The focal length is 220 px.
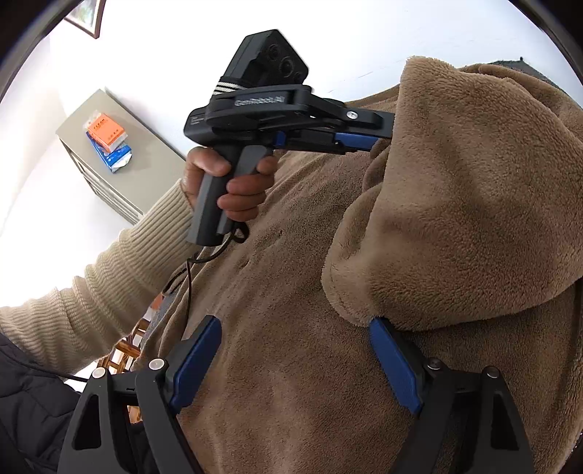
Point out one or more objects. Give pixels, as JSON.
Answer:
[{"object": "grey cabinet", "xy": [153, 160]}, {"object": "beige ribbed sleeve", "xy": [109, 284]}]

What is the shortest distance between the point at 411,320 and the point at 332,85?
22.53 inches

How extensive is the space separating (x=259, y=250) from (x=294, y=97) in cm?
15.4

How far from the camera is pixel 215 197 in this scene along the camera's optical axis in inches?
6.51

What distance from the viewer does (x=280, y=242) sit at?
0.675 feet

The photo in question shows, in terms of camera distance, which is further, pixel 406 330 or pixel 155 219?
pixel 155 219

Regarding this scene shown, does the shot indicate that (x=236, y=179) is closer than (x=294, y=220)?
Yes

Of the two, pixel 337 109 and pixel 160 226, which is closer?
pixel 337 109

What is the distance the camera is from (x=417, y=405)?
0.159 ft

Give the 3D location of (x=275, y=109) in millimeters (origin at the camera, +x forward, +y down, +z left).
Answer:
(94, -69, 8)

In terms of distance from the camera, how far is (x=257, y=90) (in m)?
0.093

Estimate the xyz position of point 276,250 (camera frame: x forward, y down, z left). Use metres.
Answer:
(0.203, -0.001, 0.015)

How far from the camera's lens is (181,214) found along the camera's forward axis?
0.194m

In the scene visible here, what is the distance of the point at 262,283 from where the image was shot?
0.630 ft

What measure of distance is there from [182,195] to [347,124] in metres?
0.160

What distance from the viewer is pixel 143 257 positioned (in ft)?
0.636

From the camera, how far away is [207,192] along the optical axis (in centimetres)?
16.5

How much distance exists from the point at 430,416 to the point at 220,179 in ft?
0.590
